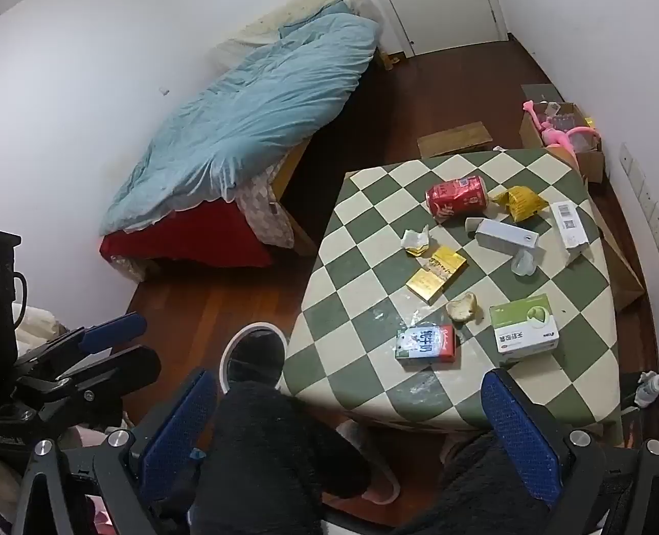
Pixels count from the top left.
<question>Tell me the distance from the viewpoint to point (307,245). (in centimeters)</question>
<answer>Looks like 131.4 cm.</answer>
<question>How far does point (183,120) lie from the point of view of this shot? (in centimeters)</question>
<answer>Around 188.9 cm.</answer>
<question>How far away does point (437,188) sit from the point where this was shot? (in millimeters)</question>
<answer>551 mm, roughly.</answer>
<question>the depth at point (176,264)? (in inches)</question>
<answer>Approximately 77.2 in.</answer>
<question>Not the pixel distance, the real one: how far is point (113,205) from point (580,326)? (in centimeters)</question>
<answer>It's about 221.9 cm.</answer>
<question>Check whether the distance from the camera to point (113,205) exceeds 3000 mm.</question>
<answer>no</answer>
